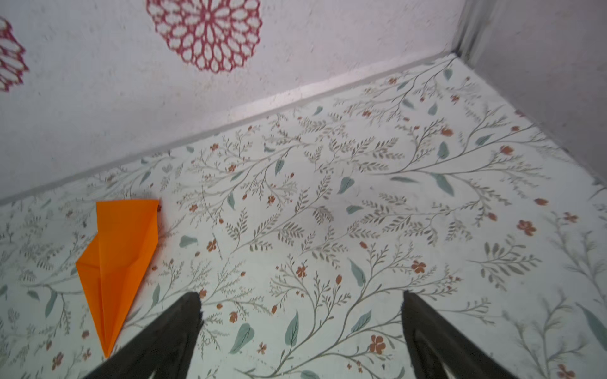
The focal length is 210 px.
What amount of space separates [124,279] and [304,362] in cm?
27.8

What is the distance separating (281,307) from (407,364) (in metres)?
0.139

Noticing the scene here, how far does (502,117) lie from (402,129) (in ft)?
0.460

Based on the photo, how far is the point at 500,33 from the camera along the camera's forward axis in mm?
373

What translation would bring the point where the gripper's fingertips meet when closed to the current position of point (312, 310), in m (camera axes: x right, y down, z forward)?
(0.012, 0.087, 0.152)

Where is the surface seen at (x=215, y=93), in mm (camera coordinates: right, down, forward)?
(-180, -175, 438)

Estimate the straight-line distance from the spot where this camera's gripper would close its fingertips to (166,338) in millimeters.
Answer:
51

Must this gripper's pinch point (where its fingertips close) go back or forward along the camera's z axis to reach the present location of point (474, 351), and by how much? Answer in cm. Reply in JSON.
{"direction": "back", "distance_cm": 3.2}

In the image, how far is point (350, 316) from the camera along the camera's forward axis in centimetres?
23.5

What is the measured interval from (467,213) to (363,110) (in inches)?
8.81

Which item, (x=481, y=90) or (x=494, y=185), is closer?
(x=494, y=185)

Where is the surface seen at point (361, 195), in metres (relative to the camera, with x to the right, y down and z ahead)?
(0.085, 0.014, 0.305)

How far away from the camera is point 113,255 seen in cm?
30.8

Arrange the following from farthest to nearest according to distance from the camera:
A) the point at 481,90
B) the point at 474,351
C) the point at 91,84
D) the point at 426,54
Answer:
the point at 426,54 → the point at 91,84 → the point at 481,90 → the point at 474,351

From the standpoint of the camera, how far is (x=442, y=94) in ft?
1.197

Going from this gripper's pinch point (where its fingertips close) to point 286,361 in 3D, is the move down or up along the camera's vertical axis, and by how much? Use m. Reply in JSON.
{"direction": "down", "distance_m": 0.128}

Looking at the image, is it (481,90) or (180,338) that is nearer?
(180,338)

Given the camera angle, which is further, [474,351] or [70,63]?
[70,63]

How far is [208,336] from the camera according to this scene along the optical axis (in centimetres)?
25.7

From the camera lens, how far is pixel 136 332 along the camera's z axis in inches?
11.05

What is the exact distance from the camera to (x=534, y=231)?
0.778ft

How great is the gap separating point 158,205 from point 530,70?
0.664m

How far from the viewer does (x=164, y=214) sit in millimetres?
368

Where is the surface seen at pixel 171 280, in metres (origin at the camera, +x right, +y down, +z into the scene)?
(-0.188, 0.130, 0.305)

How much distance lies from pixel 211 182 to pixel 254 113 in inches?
7.02

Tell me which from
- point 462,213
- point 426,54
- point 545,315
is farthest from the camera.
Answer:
point 426,54

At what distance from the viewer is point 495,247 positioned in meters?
0.237
